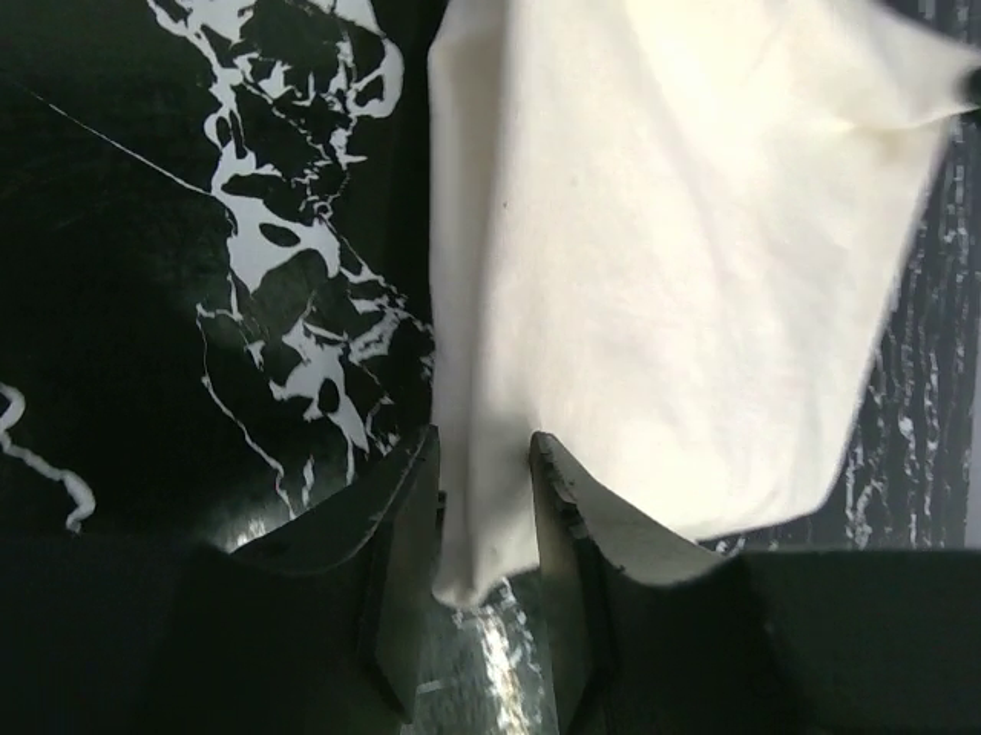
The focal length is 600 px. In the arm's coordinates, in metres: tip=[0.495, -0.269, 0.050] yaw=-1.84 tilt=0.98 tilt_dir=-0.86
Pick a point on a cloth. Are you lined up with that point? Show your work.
Cloth: pixel (679, 187)
Going straight down, the gripper lands at: (449, 440)
Error right in the image: about 0.093 m
Error up in the image: about 0.077 m
Image right, in the arm's axes = (cos(yaw), sin(yaw)) = (cos(-1.84), sin(-1.84)) = (-0.266, -0.964)
Image up, in the arm's axes = (-sin(yaw), cos(yaw)) = (0.964, -0.266)
Move = error right * image right + error up * image up = 0.093 * (-0.266, -0.964) + 0.077 * (0.964, -0.266) = (0.049, -0.110) m
New position = tip + move = (0.495, -0.269) + (0.049, -0.110) = (0.544, -0.379) m
Distance to move = sqrt(0.049^2 + (-0.110)^2) = 0.120 m
Lined up (within 0.02 m)? 0.120 >= 0.02, so no
